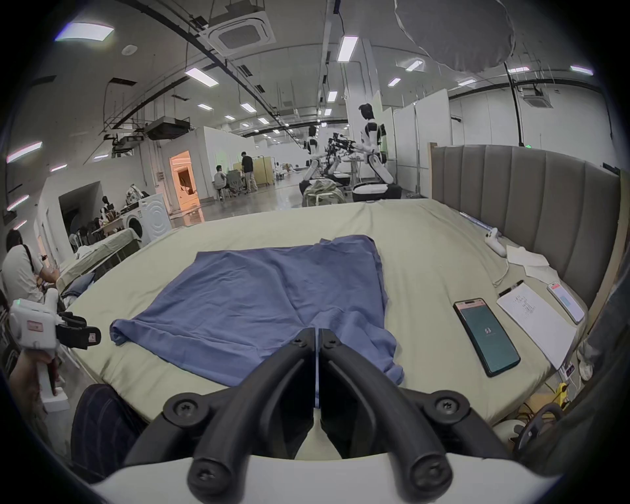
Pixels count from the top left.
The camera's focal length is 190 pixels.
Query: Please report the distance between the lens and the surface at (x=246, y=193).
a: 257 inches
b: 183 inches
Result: a
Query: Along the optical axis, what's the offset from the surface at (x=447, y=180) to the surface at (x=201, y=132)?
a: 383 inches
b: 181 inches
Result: b
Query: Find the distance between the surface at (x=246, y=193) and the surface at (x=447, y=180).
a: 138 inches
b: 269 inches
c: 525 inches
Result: b
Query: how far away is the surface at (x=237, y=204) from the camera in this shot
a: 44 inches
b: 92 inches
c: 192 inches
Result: c
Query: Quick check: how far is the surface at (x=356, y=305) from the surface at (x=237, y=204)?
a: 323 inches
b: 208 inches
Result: b
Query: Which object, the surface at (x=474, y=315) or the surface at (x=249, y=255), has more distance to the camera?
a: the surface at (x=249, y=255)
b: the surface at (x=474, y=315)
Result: a
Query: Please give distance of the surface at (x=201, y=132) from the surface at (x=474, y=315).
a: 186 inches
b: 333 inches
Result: b
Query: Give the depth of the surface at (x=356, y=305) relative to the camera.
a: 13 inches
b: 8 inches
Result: a
